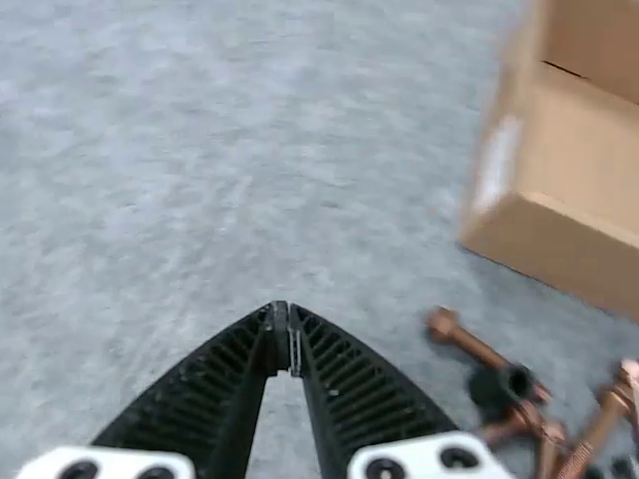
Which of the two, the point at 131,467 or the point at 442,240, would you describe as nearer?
the point at 131,467

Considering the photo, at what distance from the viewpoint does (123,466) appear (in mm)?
70

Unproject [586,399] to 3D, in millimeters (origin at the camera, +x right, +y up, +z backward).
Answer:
(135, -81, -243)

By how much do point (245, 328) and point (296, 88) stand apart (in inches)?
8.04

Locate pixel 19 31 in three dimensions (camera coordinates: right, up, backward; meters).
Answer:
(-0.181, 0.126, -0.274)

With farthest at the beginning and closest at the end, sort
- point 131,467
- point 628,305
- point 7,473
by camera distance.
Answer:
point 628,305 → point 7,473 → point 131,467

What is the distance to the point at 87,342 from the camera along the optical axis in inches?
8.63

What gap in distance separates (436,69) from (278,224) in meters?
0.149

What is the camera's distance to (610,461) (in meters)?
0.233

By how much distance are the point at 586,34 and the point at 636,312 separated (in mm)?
171

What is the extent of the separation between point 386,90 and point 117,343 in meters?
0.211

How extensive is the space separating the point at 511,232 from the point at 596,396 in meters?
0.098

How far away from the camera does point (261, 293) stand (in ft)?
0.780

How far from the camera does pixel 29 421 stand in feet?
0.672

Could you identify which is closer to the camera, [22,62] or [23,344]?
[23,344]

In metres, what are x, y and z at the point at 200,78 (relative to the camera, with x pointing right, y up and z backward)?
(-0.072, 0.097, -0.278)

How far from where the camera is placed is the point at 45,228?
0.235m

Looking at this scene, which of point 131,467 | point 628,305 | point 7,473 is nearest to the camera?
point 131,467

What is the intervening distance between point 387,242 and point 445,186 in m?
0.050

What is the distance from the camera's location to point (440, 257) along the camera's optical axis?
10.14 inches

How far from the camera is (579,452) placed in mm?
223

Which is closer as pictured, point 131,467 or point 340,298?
point 131,467

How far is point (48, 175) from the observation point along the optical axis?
245mm
